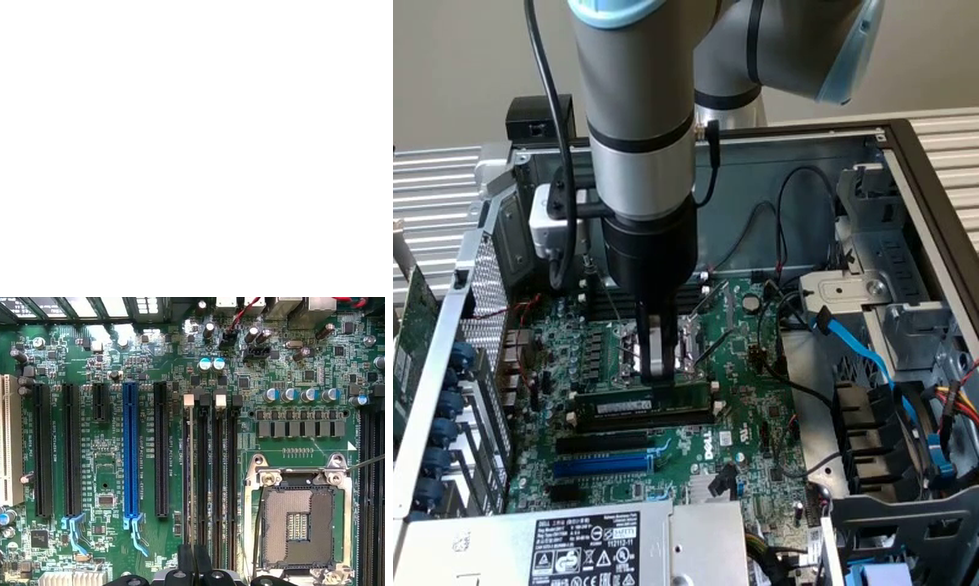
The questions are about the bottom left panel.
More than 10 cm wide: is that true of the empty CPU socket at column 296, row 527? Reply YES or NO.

NO

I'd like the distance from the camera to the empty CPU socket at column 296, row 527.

0.193 m from the camera.

